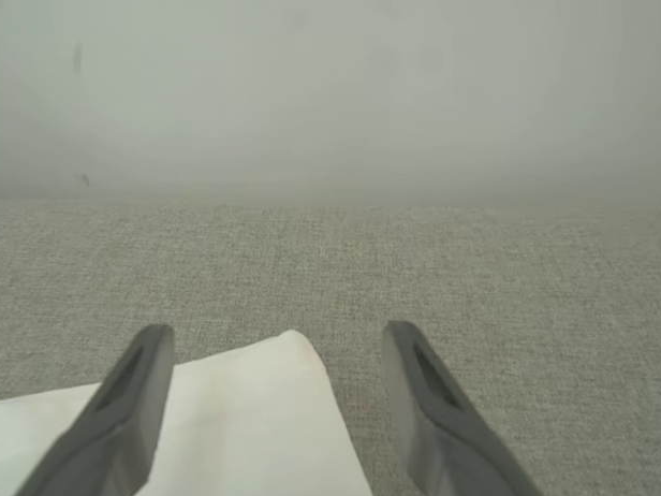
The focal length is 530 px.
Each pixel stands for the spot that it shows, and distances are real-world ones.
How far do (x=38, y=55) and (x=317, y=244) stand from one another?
8.97 inches

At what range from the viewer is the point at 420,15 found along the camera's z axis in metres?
0.290

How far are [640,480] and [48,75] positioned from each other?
1.144 feet

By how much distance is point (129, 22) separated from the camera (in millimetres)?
296

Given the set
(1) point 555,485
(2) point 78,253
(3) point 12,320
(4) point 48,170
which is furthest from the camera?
(4) point 48,170

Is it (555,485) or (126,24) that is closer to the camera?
(555,485)

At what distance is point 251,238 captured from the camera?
0.647 ft

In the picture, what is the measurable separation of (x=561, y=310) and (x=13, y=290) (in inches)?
7.25

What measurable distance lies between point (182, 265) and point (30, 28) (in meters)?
0.207

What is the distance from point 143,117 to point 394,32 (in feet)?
0.514

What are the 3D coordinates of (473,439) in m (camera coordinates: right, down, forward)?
(0.021, 0.028, 0.076)

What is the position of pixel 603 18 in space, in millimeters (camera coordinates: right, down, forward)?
(137, -114, 288)

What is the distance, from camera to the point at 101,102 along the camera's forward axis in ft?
1.070

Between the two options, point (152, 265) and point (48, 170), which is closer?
point (152, 265)

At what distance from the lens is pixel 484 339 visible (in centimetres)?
16.0

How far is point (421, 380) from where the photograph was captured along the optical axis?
8.9 cm

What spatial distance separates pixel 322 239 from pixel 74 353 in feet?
0.307

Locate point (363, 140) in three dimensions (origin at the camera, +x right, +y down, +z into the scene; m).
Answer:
(0.019, -0.066, 0.337)

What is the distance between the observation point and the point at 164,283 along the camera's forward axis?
0.581ft

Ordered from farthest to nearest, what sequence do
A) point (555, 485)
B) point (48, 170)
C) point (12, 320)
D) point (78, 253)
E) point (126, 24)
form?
point (48, 170) > point (126, 24) > point (78, 253) > point (12, 320) > point (555, 485)

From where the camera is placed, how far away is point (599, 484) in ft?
0.416

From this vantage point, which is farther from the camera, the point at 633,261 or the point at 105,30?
the point at 105,30

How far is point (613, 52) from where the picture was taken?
0.979 ft
